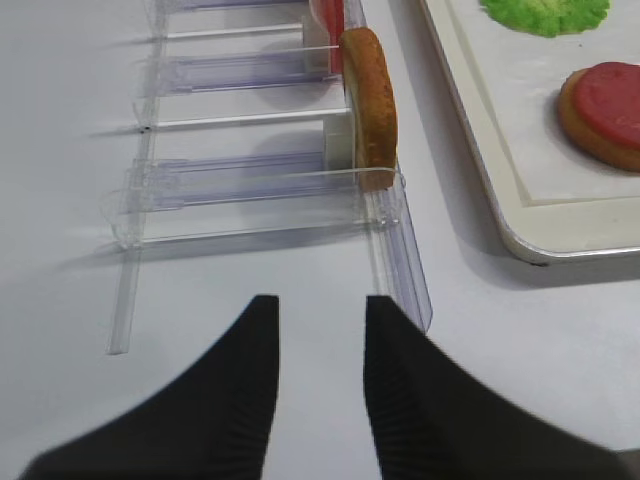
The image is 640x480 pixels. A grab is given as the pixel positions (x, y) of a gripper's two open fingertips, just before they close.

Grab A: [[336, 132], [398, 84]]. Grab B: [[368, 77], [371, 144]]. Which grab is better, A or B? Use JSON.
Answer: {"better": "A", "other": "finger_hits_object"}

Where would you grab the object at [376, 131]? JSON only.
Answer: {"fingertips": [[333, 105], [402, 98]]}

